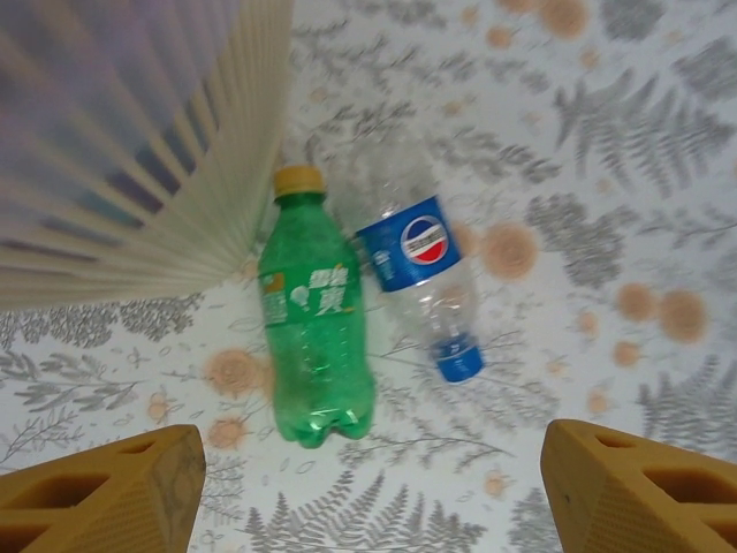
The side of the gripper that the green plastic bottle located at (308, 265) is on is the left.
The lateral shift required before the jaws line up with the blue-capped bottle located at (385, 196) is 0.8 cm right.
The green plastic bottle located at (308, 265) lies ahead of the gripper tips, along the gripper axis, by 15.5 cm.
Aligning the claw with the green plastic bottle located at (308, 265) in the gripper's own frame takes 3.4 cm left and 2.8 cm down.
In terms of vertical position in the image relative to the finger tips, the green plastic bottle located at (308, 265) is further up.
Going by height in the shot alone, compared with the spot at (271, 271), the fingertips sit lower.
